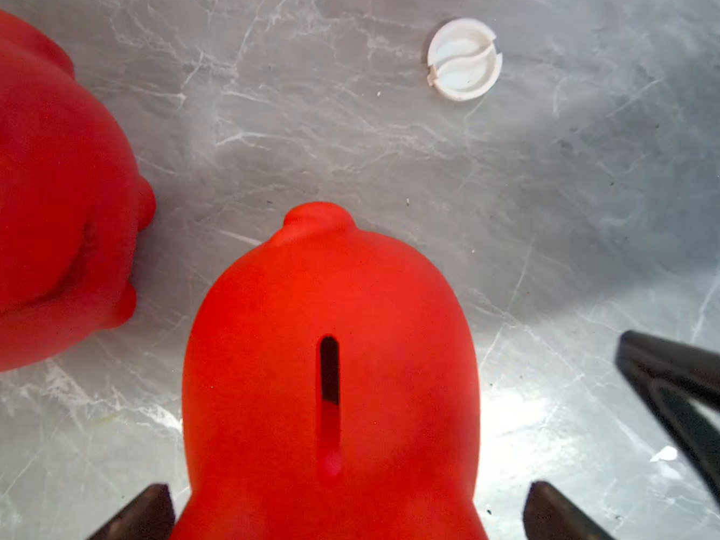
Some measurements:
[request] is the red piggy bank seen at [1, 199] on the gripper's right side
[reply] No.
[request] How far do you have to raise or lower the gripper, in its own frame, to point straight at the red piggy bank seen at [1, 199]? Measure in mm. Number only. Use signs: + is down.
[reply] -65
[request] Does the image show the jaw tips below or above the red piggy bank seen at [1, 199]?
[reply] Below.
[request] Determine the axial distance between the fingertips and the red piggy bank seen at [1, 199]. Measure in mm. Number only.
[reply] 42
